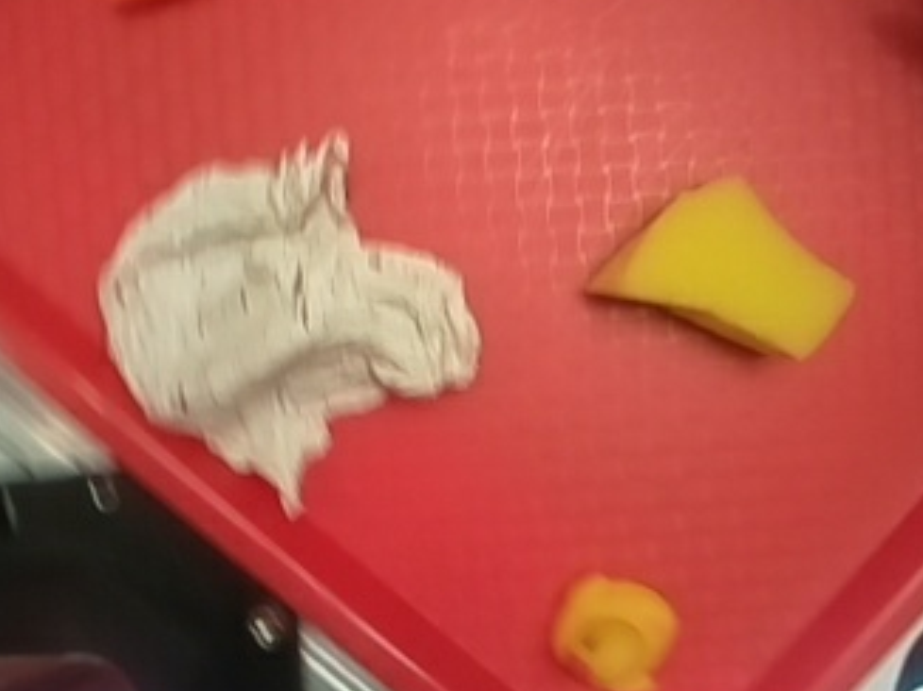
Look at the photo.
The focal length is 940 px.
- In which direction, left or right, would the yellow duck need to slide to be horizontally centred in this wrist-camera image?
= left
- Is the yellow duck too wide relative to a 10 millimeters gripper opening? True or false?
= True
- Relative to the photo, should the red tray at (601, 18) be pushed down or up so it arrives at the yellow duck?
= down
